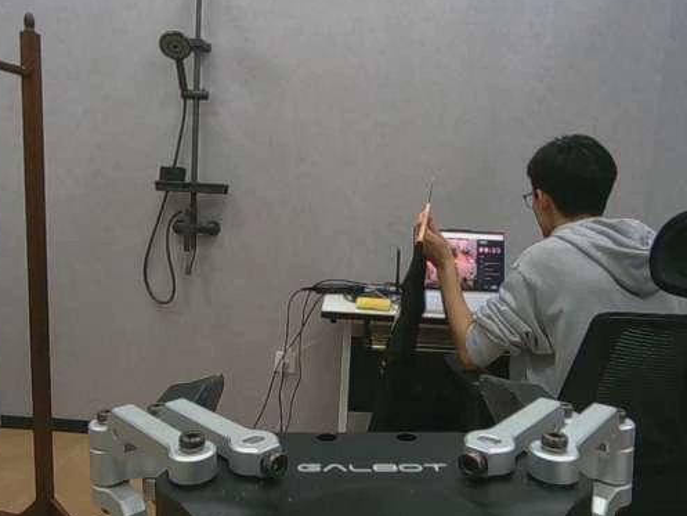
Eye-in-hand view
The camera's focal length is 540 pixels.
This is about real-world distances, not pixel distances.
The estimated distance from point (149, 343) to point (632, 271) is 1.9 m.
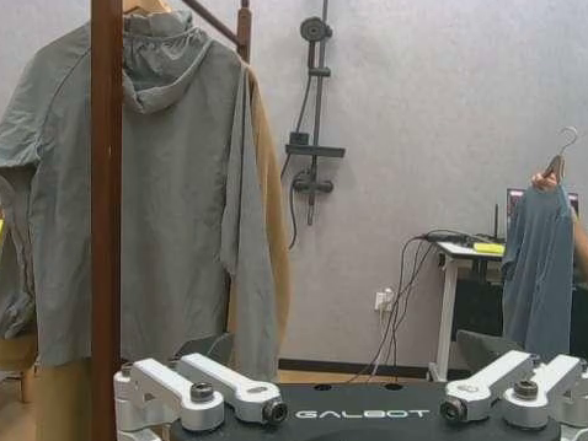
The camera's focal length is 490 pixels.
The estimated distance from the dark teal long-sleeved garment at pixel (538, 277) to point (186, 175) is 1.0 m.
